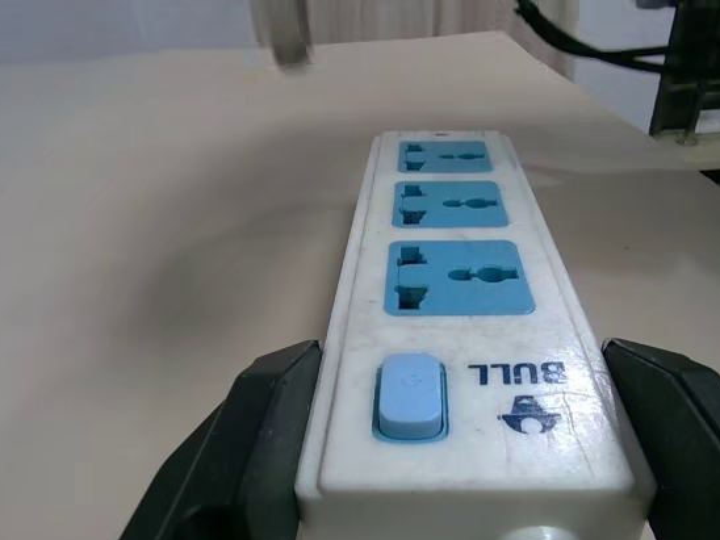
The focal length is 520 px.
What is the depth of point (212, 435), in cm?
7.1
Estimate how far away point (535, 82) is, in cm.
39.7
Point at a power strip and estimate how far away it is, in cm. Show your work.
Pixel: (473, 382)
Endpoints: (326, 348), (625, 413)
Span in the image = sqrt((625 - 326)**2 + (413 - 348)**2) = 306 px
Real span ~ 5.6 cm
Distance = focal length * real span / span in the image = 520 * 5.6 / 306 = 9.5 cm
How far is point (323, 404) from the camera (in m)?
0.091
